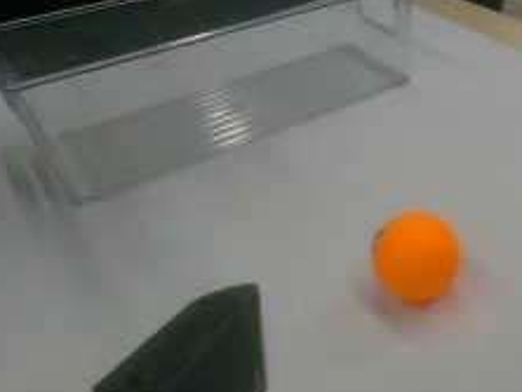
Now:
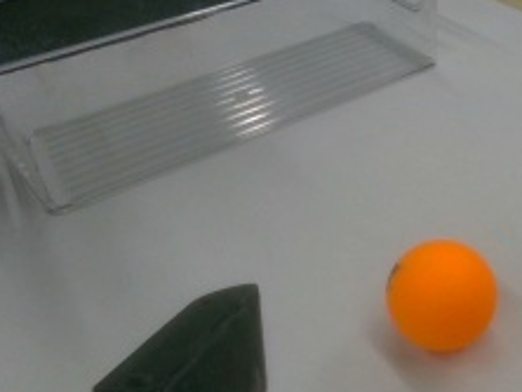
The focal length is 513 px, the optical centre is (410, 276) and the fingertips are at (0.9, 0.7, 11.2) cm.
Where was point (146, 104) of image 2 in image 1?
[161, 111]
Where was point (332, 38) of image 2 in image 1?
[319, 57]
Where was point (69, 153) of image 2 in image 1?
[89, 154]
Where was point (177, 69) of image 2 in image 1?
[188, 81]
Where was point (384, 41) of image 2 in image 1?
[365, 60]
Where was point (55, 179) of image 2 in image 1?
[78, 175]
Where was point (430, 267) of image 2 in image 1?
[407, 232]
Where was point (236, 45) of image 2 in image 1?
[237, 63]
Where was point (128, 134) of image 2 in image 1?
[142, 138]
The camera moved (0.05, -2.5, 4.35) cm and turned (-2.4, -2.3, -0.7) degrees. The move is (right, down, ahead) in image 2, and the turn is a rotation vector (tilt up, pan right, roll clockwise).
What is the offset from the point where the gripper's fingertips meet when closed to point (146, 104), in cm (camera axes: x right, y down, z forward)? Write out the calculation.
In image 1: (161, 111)
Lens distortion: small
Without the rotation = (161, 111) rotated by (2.4, 2.3, 0.7) degrees = (185, 87)
Parallax in x = 185 - 146 = 39 px
Pixels from centre = 185 - 410 = -225 px
Depth = (focal length * move right - pixels from centre * move ahead) / parallax = (513 * 0.05 - (-225) * 4.35) / 39 = (25.65 - (-978.75)) / 39 = 1004.4 / 39 = 25.8 cm
Right of the camera: about -13.4 cm
Down from the camera: about -8.8 cm
From the fingertips = (right, down, depth) - fingertips = (-13.4, -8.8, 25.8) - (0.9, 0.7, 11.2) = (-14.3, -9.5, 14.6) cm
If I closed now, would that point be between the fingertips? no
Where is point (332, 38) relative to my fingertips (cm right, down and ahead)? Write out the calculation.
In image 1: (319, 57)
Lens distortion: small
Without the rotation = (319, 57) rotated by (2.4, 2.3, 0.7) degrees = (341, 32)
Parallax in x = 341 - 332 = 9 px, too small to triangulate
Depth by eye: about 29.9 cm
Right of the camera = (x - centre x) * depth / focal length = (332 - 410) * 29.9 / 513 = -4.5 cm
Down from the camera = (y - centre y) * depth / focal length = (38 - 276) * 29.9 / 513 = -13.9 cm
From the fingertips = (right, down, depth) - fingertips = (-4.5, -13.9, 29.9) - (0.9, 0.7, 11.2) = (-5.4, -14.6, 18.7) cm
If I closed now, would that point be between the fingertips? no
